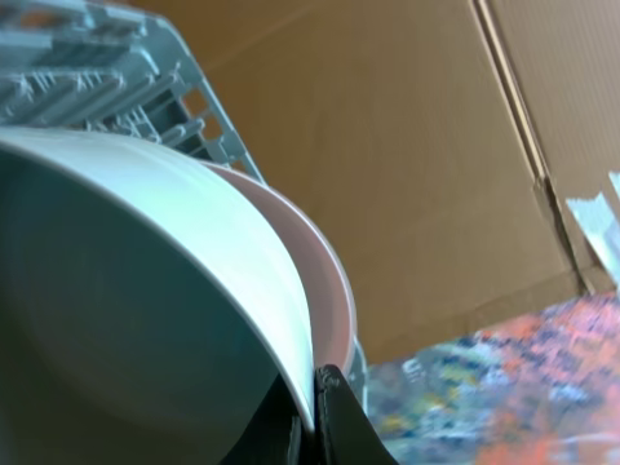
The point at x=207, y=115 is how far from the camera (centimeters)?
The point at x=207, y=115 appears at a camera distance of 49.5 centimeters.
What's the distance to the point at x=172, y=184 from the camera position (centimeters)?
Measured from the camera, the point at x=172, y=184 is 8.7 centimeters away.
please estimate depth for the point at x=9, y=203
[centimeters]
Relative to the camera, the point at x=9, y=203 sits at a depth of 11.4 centimeters.
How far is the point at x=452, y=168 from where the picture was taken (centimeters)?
The distance from the camera to the point at x=452, y=168 is 65.6 centimeters.
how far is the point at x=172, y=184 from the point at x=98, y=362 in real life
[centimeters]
Going straight from the point at x=98, y=362 to the point at x=172, y=184 covers 8.2 centimeters.
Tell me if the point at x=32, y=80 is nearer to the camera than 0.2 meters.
No.
